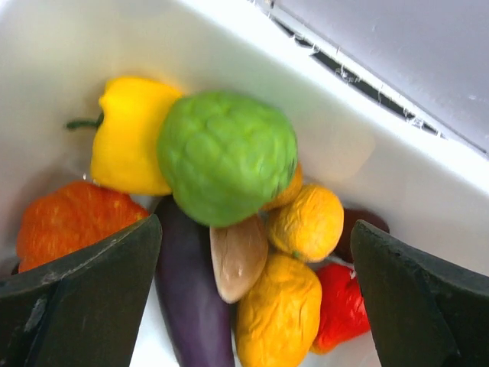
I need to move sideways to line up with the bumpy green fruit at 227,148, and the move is 1.2 cm to the left.
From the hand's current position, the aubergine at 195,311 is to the left.
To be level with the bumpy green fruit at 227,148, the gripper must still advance 2.6 cm.
